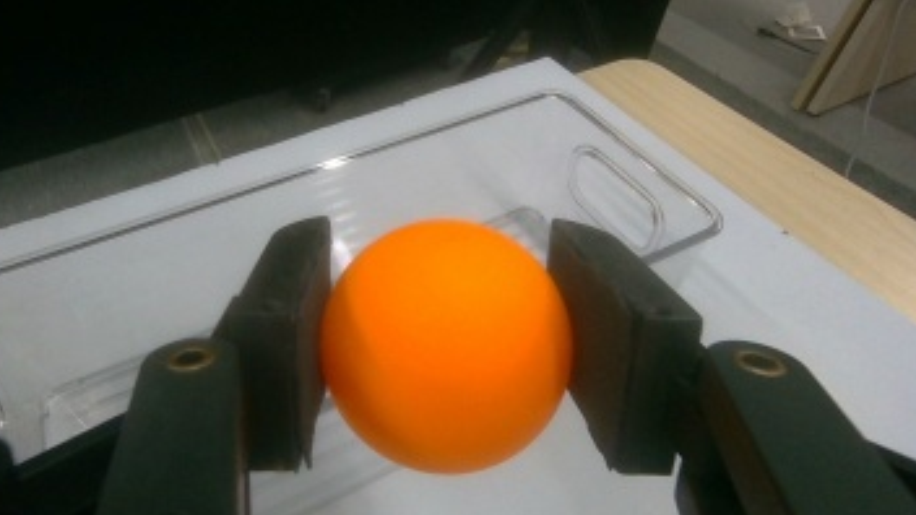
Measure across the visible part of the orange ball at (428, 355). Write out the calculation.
Real size: about 3.6 cm
Edge pixels: (335, 402), (557, 291)
Apparent size = sqrt((557 - 335)^2 + (402 - 291)^2) = 248 px
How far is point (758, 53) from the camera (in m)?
1.69
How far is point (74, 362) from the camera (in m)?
0.23
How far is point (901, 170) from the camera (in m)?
1.32
